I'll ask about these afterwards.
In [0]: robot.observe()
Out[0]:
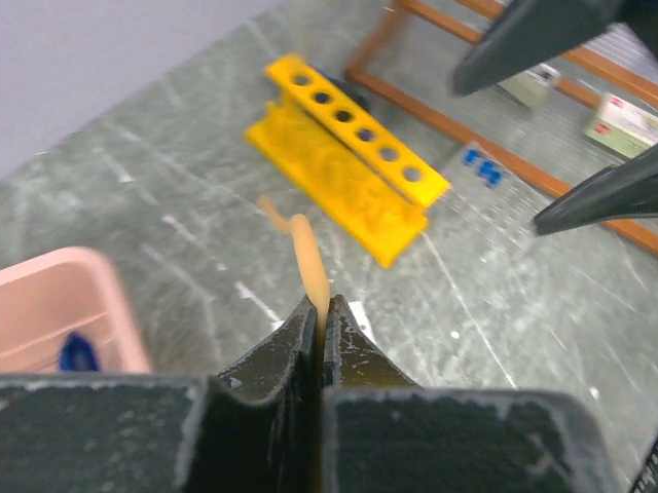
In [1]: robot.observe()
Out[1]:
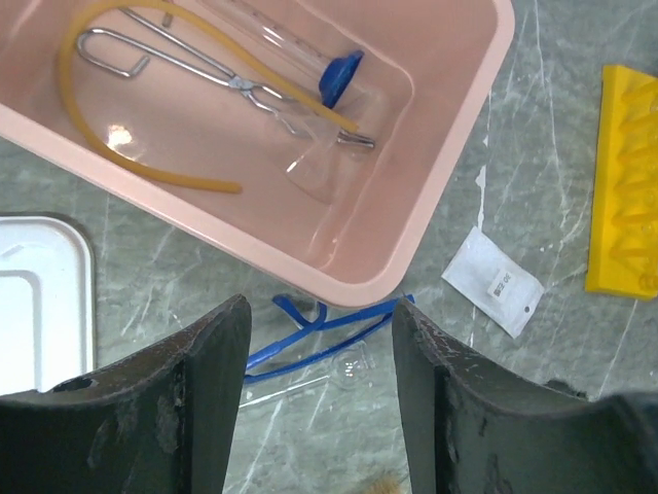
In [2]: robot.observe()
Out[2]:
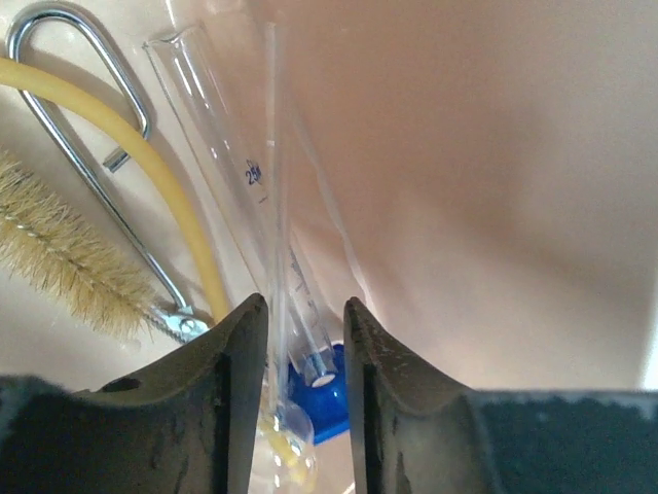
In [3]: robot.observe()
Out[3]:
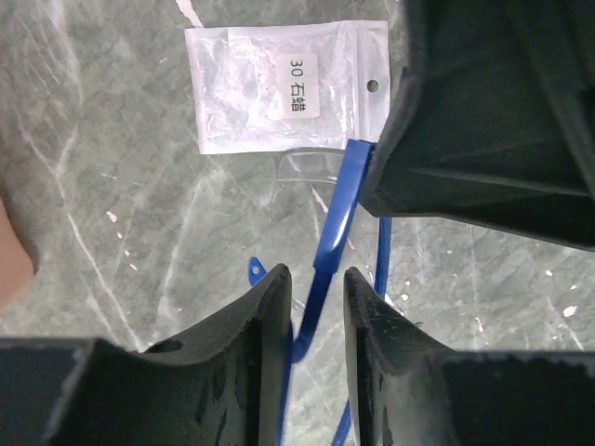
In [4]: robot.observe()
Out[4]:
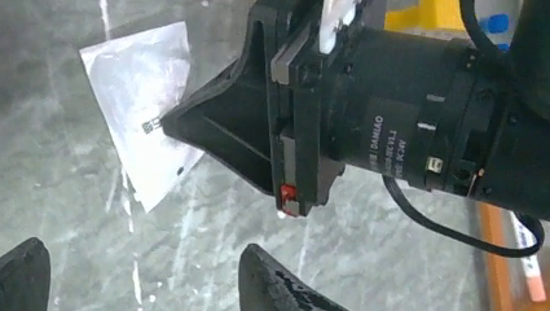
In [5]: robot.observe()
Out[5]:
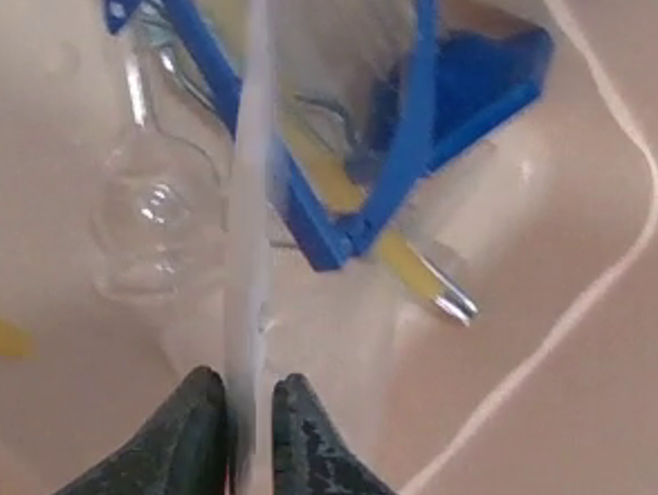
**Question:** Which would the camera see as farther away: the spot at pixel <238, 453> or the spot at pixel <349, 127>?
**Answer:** The spot at pixel <349, 127>, by depth.

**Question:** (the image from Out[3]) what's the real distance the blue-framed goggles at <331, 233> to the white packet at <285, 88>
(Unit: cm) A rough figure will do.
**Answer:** Estimated: 10 cm.

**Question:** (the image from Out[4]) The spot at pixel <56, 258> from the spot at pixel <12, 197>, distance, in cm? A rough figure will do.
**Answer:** 4 cm or so.

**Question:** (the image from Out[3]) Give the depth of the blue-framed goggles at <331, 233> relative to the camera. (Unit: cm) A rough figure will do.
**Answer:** 13 cm, roughly.

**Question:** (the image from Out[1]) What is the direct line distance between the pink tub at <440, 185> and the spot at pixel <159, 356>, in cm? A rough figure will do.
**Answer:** Looks like 18 cm.

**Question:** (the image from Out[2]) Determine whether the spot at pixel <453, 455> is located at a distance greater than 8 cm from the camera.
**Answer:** no

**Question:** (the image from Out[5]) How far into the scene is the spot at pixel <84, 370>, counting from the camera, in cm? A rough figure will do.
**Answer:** Roughly 24 cm from the viewpoint.

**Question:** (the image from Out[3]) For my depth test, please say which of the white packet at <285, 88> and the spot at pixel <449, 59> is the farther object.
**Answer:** The white packet at <285, 88> lies farther out.

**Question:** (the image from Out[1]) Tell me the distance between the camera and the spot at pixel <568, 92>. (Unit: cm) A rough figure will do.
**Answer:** That's 44 cm.

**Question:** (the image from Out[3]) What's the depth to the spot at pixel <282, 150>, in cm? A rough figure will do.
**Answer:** 21 cm from the camera.

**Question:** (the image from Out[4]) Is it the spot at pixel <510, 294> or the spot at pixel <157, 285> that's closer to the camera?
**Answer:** The closer one is the spot at pixel <157, 285>.

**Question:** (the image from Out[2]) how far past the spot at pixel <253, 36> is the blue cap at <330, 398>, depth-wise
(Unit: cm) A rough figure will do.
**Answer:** Depth difference is 5 cm.

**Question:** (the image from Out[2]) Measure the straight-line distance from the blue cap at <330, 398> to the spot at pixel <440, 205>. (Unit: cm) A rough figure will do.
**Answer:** That's roughly 12 cm.

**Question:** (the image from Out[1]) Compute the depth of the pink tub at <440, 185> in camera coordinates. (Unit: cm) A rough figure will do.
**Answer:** 24 cm from the camera.

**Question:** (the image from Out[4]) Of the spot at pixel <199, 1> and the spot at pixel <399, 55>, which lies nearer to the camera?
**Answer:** The spot at pixel <399, 55> is closest.

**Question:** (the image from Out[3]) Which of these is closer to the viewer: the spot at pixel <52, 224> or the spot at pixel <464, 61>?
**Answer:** Going with the spot at pixel <464, 61>.

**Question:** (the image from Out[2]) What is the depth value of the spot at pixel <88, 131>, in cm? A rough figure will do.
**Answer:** The camera is 14 cm from the spot at pixel <88, 131>.

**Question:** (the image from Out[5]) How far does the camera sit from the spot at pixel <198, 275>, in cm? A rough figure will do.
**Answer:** Roughly 25 cm from the viewpoint.

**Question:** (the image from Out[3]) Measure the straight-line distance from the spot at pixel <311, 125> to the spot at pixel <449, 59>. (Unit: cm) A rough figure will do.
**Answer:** It's about 14 cm.

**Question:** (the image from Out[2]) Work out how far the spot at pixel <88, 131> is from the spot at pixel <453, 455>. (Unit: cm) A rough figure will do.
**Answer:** approx 15 cm

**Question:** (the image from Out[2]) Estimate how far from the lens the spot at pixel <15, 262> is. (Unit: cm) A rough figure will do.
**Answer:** Close to 14 cm.

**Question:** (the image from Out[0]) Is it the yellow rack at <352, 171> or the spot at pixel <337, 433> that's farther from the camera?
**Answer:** The yellow rack at <352, 171> is further.

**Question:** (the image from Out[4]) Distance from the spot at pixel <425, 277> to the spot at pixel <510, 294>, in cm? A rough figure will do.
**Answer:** Roughly 11 cm in a straight line.

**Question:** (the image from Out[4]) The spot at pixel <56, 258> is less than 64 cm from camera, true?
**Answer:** yes

